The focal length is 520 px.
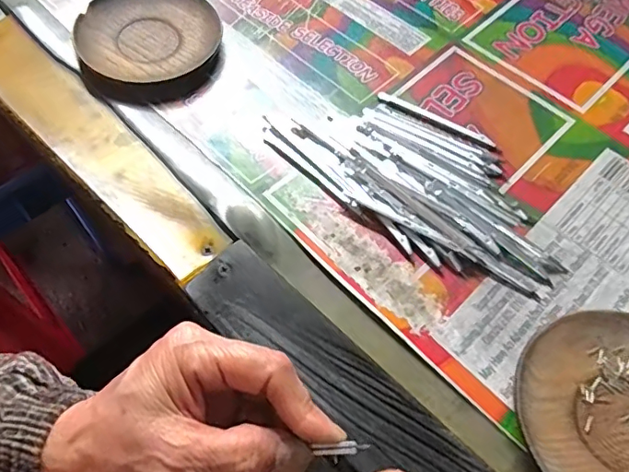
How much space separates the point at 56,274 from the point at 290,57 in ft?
2.78

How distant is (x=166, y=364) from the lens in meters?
0.22

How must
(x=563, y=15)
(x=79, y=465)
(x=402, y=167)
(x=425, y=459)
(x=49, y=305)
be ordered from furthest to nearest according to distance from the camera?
(x=49, y=305) > (x=563, y=15) > (x=402, y=167) > (x=425, y=459) > (x=79, y=465)

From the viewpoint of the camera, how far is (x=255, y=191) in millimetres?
349

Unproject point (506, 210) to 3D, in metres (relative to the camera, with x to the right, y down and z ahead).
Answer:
(0.120, -0.017, 0.355)

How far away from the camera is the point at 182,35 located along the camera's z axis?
404 mm

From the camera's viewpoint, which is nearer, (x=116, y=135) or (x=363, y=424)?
(x=363, y=424)

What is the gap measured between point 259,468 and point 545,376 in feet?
0.56

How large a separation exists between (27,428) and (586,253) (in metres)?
0.34

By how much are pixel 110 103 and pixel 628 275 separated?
368mm

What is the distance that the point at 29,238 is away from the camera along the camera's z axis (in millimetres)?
969

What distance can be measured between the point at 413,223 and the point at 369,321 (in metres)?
0.07

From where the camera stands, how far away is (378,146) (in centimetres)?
36.5

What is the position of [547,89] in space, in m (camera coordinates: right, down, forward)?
(0.176, -0.114, 0.426)

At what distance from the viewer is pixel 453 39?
1.446ft

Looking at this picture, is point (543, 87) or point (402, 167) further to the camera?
point (543, 87)

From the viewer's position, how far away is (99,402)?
21.7cm

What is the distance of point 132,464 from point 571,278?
278 mm

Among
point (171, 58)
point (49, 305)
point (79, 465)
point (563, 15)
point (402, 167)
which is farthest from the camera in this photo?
point (49, 305)

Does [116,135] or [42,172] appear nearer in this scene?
[116,135]

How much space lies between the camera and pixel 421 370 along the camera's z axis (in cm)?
31.2

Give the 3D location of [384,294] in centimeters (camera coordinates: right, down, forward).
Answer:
(4.0, 3.5, 32.6)

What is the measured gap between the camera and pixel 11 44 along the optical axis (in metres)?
0.39
